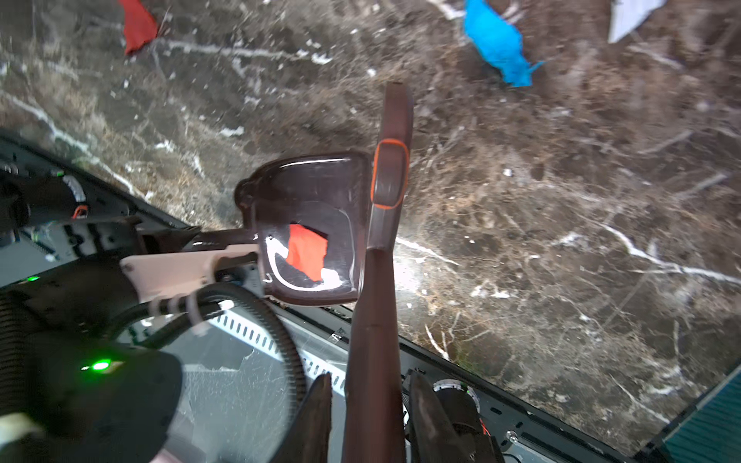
Question: If the blue scrap near (495, 36) tows the red paper scrap near (307, 245) behind it, which way is the pair heading in the image, right or left?
Answer: right

Question: Which way should I push the blue scrap near (495, 36) to get it closer to the red paper scrap near (307, 245): left or right, from the camera's view?
Answer: left

